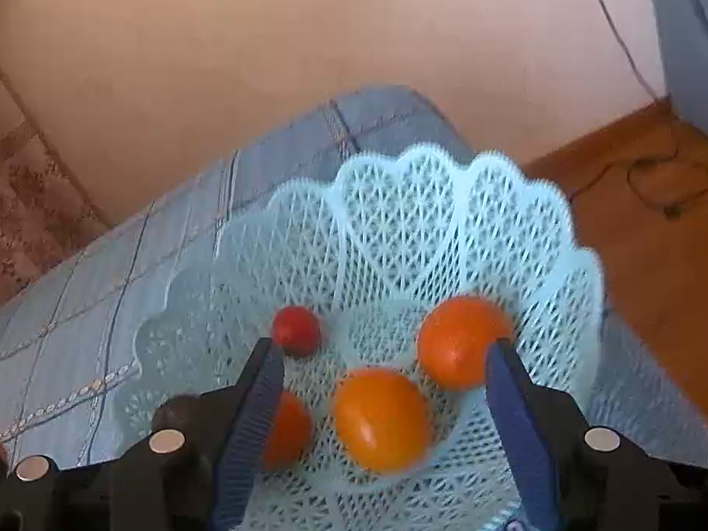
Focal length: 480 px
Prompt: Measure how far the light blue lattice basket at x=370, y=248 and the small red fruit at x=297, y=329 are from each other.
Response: 6.1 centimeters

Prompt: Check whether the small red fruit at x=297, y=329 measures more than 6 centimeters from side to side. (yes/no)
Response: no

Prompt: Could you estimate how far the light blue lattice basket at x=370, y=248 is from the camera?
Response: 26.3 centimeters

